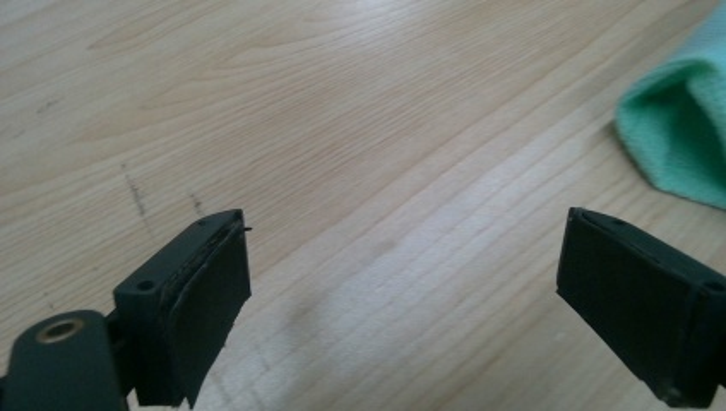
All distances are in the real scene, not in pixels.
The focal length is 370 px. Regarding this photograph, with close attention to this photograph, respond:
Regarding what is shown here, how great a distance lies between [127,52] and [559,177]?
0.703ft

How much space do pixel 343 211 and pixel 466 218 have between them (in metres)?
0.048

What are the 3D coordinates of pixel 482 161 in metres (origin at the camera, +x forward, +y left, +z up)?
(0.154, -0.050, 0.018)

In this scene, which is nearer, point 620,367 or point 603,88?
point 620,367

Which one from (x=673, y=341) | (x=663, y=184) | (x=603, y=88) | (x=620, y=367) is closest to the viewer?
(x=673, y=341)

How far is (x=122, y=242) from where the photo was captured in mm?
146

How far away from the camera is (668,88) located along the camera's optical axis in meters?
0.148

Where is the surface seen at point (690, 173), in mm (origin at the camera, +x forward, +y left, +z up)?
(144, -129, 12)

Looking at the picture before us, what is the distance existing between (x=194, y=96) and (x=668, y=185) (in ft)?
0.677

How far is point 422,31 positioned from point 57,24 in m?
0.195

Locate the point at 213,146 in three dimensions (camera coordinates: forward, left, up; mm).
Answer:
(162, 65, 26)

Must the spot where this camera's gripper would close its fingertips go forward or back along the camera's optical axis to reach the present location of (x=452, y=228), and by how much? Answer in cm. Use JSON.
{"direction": "forward", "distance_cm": 3.0}

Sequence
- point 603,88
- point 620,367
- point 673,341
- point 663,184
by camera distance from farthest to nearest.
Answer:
1. point 603,88
2. point 663,184
3. point 620,367
4. point 673,341

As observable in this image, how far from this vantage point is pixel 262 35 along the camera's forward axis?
0.620ft

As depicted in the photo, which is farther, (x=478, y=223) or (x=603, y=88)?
(x=603, y=88)

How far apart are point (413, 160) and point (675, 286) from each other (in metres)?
0.103

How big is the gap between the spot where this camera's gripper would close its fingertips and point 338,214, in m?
0.040

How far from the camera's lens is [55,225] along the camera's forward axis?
0.150 metres

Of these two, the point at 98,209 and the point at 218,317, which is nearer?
the point at 218,317

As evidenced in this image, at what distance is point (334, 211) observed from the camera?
0.148 metres

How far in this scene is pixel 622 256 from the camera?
0.075 meters

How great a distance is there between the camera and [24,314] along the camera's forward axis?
13.5cm

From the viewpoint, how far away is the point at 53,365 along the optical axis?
0.170 feet

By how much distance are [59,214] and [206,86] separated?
0.272 ft

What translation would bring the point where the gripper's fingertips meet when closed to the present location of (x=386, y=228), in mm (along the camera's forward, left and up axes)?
(31, 1, -3)

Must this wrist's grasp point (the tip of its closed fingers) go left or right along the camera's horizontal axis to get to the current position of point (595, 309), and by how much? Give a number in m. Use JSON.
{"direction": "right", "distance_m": 0.043}

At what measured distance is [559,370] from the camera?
121mm
